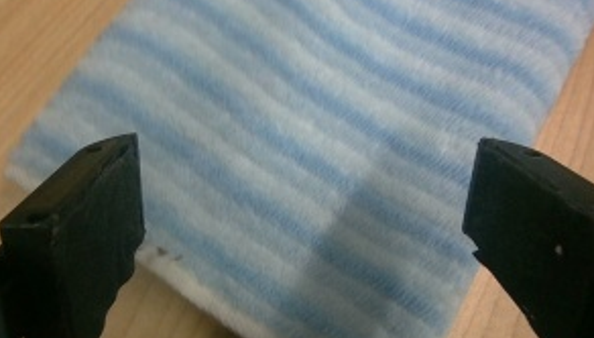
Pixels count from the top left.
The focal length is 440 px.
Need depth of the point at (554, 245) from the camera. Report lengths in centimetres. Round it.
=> 8 centimetres
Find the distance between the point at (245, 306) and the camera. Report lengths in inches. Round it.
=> 5 inches
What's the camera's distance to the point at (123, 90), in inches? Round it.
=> 6 inches
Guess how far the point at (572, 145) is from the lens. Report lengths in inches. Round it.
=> 6 inches
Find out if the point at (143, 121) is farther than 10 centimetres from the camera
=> yep
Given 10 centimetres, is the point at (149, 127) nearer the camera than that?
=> nope
